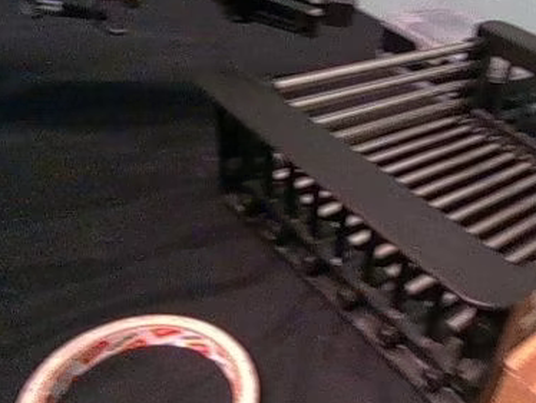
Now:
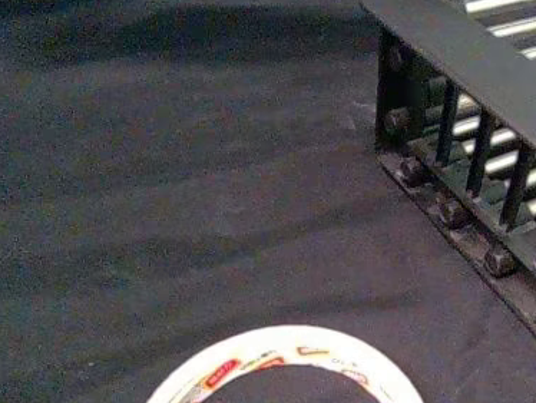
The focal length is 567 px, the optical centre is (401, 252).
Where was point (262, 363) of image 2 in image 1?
[127, 345]
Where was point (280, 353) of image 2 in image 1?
[141, 336]
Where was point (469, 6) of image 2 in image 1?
[282, 83]
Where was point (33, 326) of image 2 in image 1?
out of view
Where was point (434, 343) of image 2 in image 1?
[263, 322]
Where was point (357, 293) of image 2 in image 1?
[204, 292]
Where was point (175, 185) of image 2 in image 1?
[52, 223]
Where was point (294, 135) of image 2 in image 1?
[154, 182]
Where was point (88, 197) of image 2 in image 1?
out of view
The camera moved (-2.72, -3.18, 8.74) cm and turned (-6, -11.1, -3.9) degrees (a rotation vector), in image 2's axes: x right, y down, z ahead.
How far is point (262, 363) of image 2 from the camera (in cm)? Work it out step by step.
Match in image 1: (127, 345)
Lens distortion: small
Corrected for the turn = (127, 345) rotated by (6, 11.1, 3.9) degrees = (251, 267)
Disparity in y = 267 - 363 = -96 px
Pixels from centre = 267 - 252 = 15 px
Depth = (focal length × move down - pixels from centre × move ahead) / disparity = (567 × (-3.18) - 15 × 8.74) / (-96) = (-1803.06 - 131.1) / (-96) = -1934.16 / (-96) = 20.1 cm
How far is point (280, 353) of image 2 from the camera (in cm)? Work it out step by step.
Match in image 1: (141, 336)
Lens distortion: small
Corrected for the turn = (141, 336) rotated by (6, 11.1, 3.9) degrees = (263, 259)
Disparity in y = 259 - 353 = -94 px
Pixels from centre = 259 - 252 = 7 px
Depth = (focal length × move down - pixels from centre × move ahead) / disparity = (567 × (-3.18) - 7 × 8.74) / (-94) = (-1803.06 - 61.18) / (-94) = -1864.24 / (-94) = 19.8 cm
